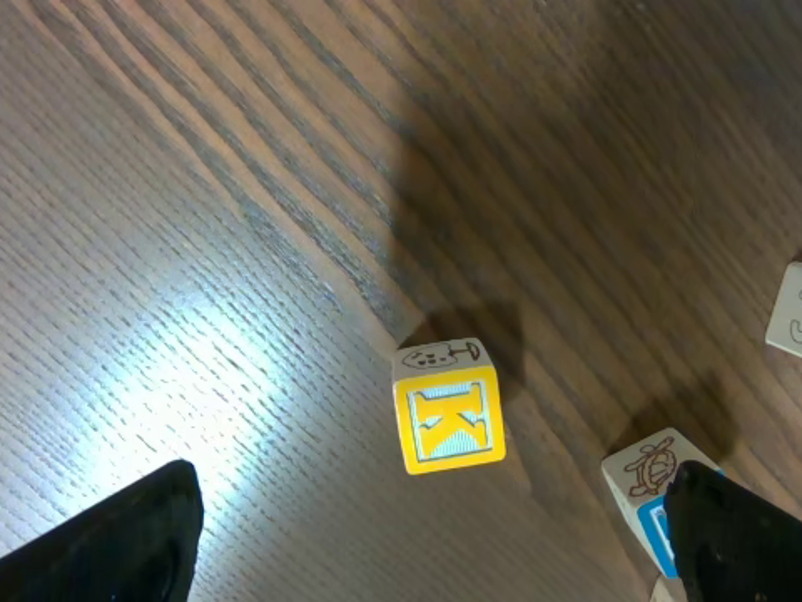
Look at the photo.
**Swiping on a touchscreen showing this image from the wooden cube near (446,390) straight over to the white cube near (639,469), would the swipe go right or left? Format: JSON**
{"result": "right"}

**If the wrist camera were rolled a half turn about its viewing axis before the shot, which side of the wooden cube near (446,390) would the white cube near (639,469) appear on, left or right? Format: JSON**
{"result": "left"}

